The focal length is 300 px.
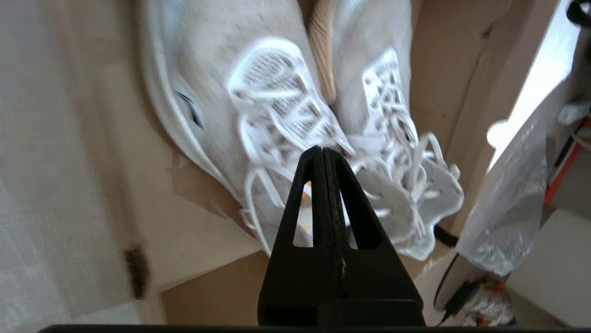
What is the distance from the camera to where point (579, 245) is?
0.802 meters

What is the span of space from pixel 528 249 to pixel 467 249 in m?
0.208

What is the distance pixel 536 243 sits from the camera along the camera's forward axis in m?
0.841

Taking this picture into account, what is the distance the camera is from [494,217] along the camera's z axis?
0.799 meters

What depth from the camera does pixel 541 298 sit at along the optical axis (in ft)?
2.692

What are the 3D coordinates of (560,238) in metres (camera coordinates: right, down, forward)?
(0.739, 0.186, 0.822)

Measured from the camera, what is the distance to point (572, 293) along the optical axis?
2.585 feet

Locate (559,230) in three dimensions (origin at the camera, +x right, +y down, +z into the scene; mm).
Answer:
(743, 164, 828)

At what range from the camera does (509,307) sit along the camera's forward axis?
112.3 cm

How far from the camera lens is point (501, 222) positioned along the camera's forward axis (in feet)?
2.687

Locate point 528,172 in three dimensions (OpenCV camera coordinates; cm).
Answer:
(65.3, 0.3, 82.4)

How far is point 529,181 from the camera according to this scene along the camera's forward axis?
0.836 m

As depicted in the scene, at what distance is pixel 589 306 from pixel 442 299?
1.121ft

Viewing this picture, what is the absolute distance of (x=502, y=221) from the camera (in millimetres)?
820
